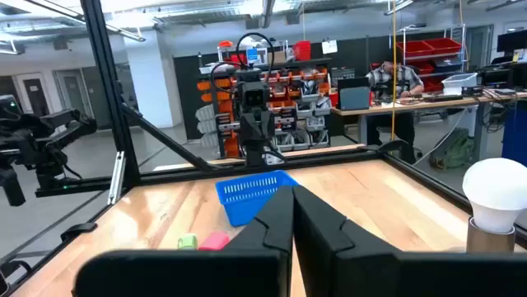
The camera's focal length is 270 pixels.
how far is the white bulb @ [495, 180] away from the gripper tips
Report lengths in cm. Roughly is fine. Format: JSON
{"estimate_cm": 27}

